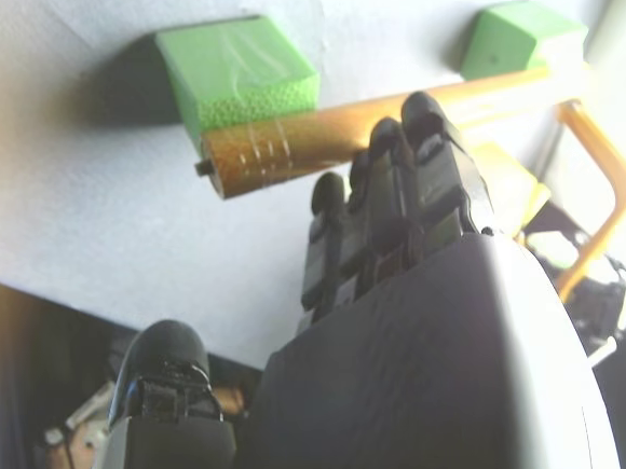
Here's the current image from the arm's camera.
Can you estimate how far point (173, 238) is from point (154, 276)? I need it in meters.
0.048 m
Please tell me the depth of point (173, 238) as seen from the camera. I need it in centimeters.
29.6 cm
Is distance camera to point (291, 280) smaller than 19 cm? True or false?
False
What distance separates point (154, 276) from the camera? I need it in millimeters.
320 mm
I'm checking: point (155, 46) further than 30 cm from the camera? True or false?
False
